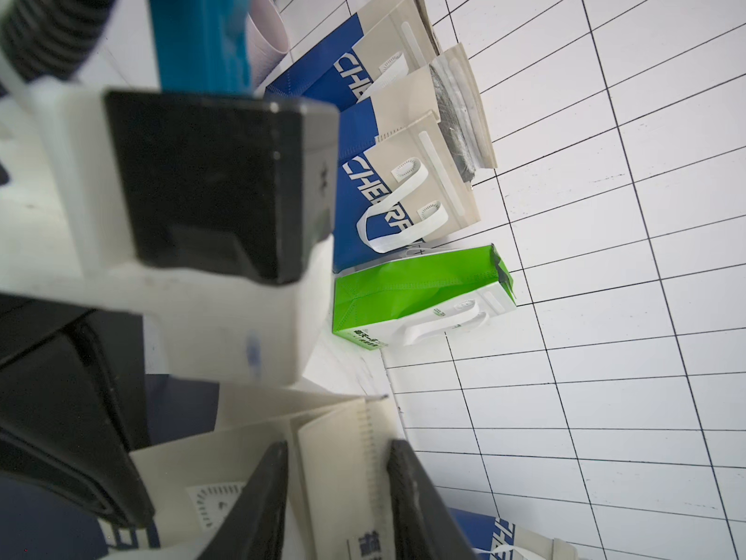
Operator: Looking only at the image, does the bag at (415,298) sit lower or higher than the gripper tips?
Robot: higher
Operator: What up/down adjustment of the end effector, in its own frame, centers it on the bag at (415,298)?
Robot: down: 14.1 centimetres
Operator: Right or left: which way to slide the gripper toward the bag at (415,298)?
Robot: right
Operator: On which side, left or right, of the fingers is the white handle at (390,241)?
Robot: right
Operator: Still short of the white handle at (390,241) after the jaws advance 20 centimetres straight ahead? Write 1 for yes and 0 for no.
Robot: 1
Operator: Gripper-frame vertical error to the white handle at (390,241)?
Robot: down: 7.2 centimetres
